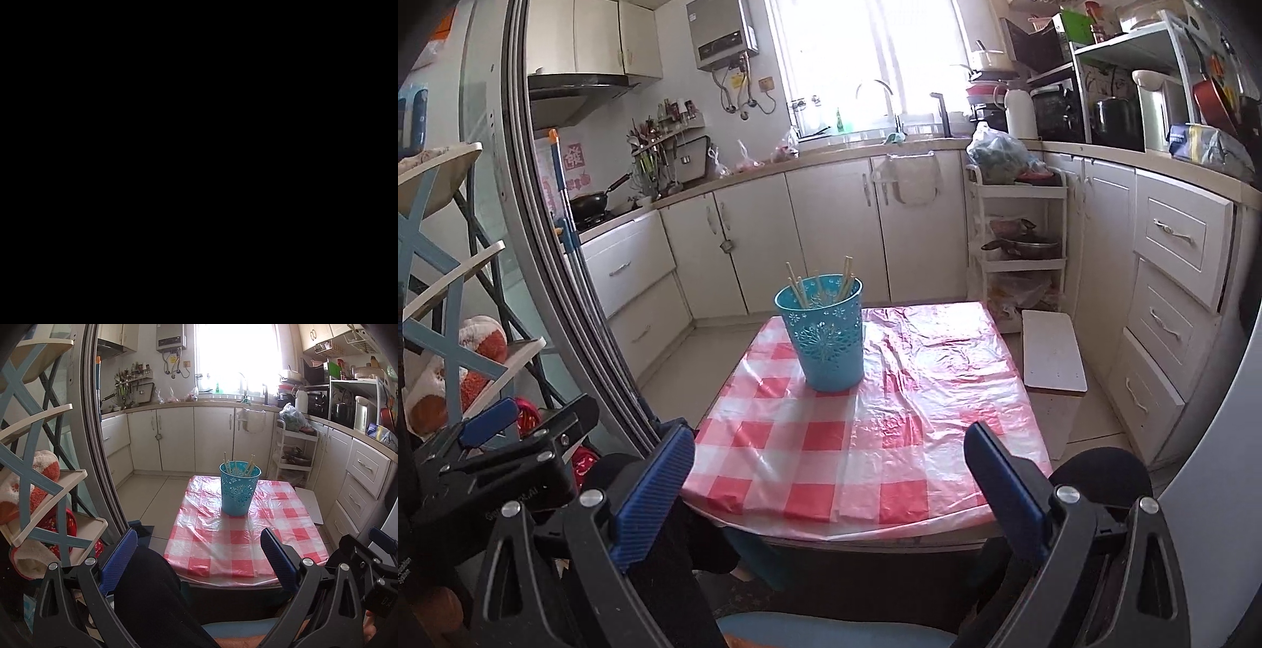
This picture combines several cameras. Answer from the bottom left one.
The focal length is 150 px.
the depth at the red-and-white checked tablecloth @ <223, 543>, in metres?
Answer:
0.416 metres or so.
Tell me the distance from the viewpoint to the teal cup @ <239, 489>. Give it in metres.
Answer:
The teal cup @ <239, 489> sits about 0.452 metres away.
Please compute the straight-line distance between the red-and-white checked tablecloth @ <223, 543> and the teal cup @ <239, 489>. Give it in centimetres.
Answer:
The distance is about 16.7 centimetres.
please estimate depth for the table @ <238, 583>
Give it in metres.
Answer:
About 0.308 metres from the camera.
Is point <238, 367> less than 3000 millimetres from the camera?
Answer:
yes
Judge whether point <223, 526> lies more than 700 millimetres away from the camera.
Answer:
no
